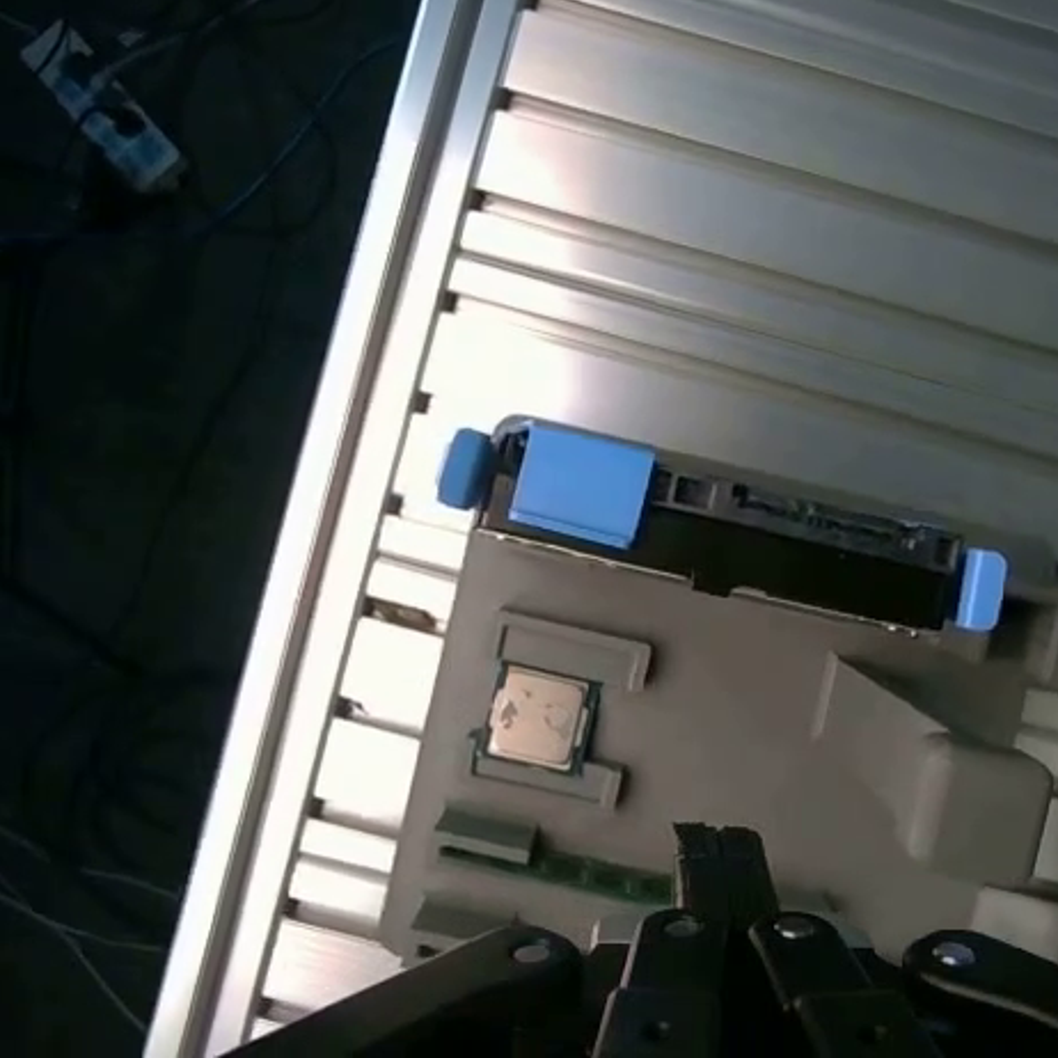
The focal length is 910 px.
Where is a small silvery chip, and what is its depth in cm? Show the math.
Position in the image: (541, 713)
Opposite edges: (491, 707), (582, 730)
Apparent size = sqrt((582 - 491)^2 + (730 - 707)^2) = 94 px
Physical size: about 3.4 cm
Depth = focal length * physical size / apparent size = 910 * 3.4 / 94 = 32.9 cm
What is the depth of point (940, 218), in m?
0.347
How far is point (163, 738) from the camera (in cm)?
115.4
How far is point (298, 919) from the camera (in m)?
0.346
